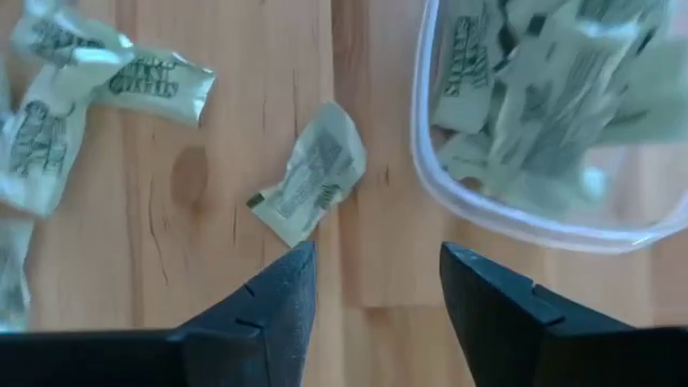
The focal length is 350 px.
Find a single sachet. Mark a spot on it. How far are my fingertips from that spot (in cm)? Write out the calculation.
Where the fingertips would meet: pixel (382, 254), depth: about 10.9 cm
Single sachet: pixel (311, 175), depth: about 15.1 cm
Ahead = object depth - fingertip depth = 15.1 - 10.9 = 4.2 cm
Right of the fingertips: about -2.7 cm
Down from the fingertips: about -2.7 cm
Total distance = sqrt(ahead^2 + right^2 + down^2) = sqrt(4.2^2 + (-2.7)^2 + (-2.7)^2) = 5.7 cm
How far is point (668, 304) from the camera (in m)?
0.15
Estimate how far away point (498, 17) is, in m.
0.12
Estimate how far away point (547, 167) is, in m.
0.12
